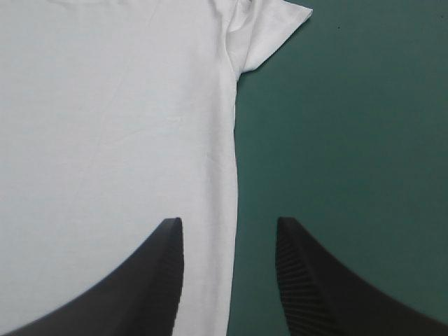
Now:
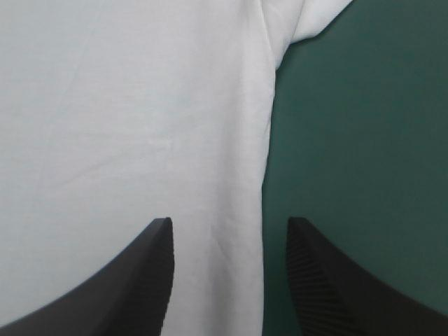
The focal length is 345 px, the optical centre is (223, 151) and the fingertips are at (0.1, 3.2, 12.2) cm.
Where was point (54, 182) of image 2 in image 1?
[108, 142]
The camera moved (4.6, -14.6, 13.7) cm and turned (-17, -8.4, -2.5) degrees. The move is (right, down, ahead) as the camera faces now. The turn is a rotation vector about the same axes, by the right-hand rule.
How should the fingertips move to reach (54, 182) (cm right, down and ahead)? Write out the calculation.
Match in image 1: (108, 142)
Lens distortion: small
Corrected for the turn = (108, 142) rotated by (17, 8.4, 2.5) degrees = (160, 34)
Parallax in y = 34 - 182 = -148 px
Pixels from centre = 34 - 151 = -117 px
Depth = (focal length × move down - pixels from centre × move ahead) / parallax = (345 × (-14.6) - (-117) × 13.7) / (-148) = (-5037 - (-1602.9)) / (-148) = -3434.1 / (-148) = 23.2 cm
Right of the camera ≈ -11.2 cm
Down from the camera ≈ 2.0 cm
Offset = (right, down, depth) - fingertips = (-11.2, 2.0, 23.2) - (0.1, 3.2, 12.2) = (-11.3, -1.2, 11.0) cm
Would the fingertips close on that exact spot? no
